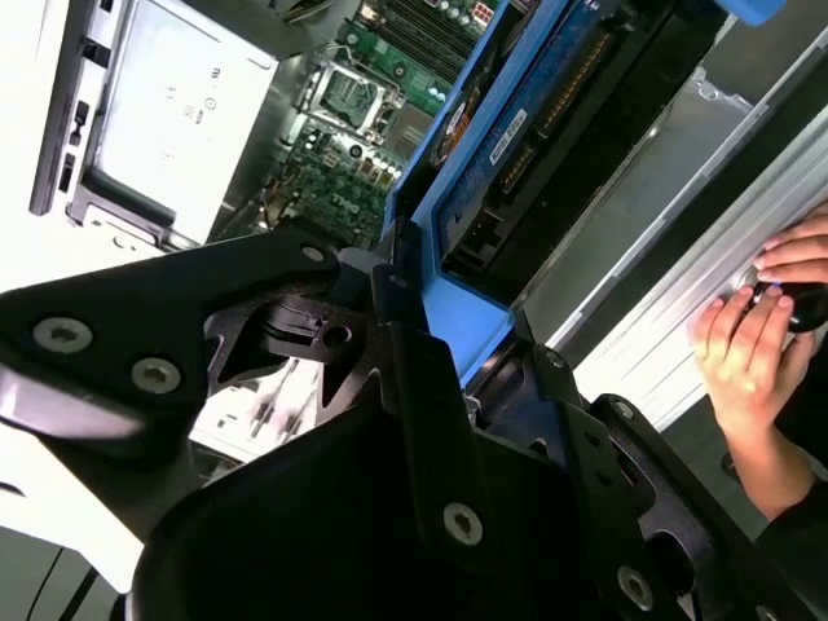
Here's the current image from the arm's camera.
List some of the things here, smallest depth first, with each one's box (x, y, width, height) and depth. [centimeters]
- green circuit board: [340, 22, 112, 94], 41.3 cm
- green circuit board: [268, 119, 136, 129], 44.5 cm

